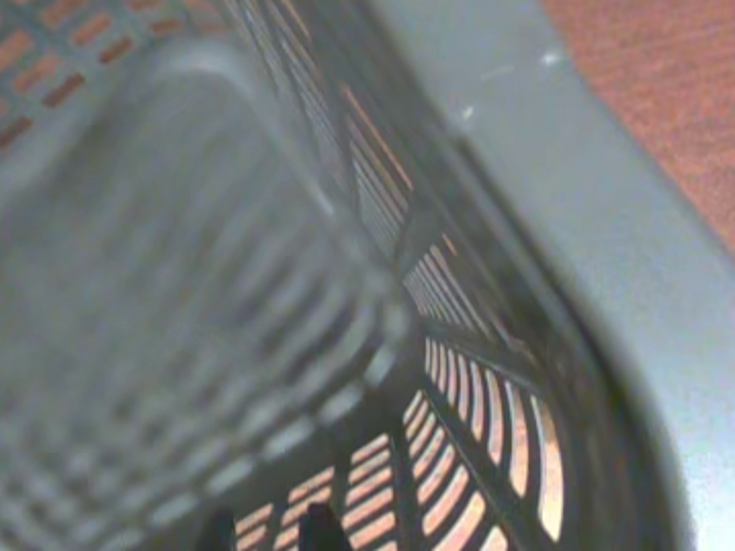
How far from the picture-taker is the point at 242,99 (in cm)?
34.2

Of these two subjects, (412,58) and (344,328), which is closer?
(412,58)

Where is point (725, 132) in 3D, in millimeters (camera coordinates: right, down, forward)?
(173, -70, 351)

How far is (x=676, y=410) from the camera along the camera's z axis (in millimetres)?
83

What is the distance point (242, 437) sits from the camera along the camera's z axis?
34.1 cm

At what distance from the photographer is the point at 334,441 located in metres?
0.336

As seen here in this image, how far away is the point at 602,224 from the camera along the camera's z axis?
0.278ft

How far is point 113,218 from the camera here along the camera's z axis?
34.9cm

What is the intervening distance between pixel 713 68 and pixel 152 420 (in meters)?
0.336

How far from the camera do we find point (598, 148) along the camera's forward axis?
0.279ft

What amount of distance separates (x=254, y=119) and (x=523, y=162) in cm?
27.6

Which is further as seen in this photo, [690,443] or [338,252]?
[338,252]

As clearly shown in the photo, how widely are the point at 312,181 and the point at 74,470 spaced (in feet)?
0.678

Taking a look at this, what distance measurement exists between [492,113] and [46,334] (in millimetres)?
335

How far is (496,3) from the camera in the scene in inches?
3.36

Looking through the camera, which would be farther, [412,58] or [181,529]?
[181,529]

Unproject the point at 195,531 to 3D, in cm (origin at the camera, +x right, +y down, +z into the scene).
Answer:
(-9.2, 13.8, 34.4)

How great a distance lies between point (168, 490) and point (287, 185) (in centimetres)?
17.5

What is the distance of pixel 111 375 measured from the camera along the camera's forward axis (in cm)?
34.9

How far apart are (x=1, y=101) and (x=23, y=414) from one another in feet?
0.564

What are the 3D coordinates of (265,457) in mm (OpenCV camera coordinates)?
(-54, 95, 340)
